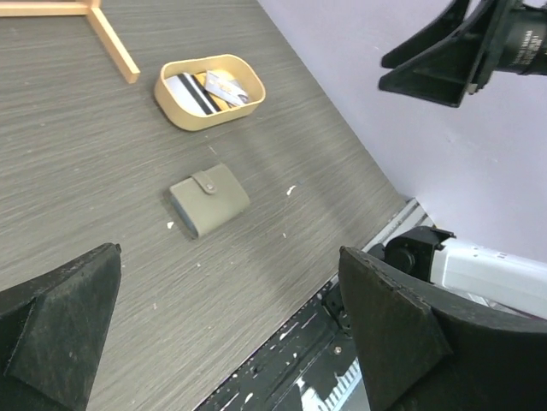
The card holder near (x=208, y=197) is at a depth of 0.494 m.
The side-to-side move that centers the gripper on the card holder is 0.032 m left.
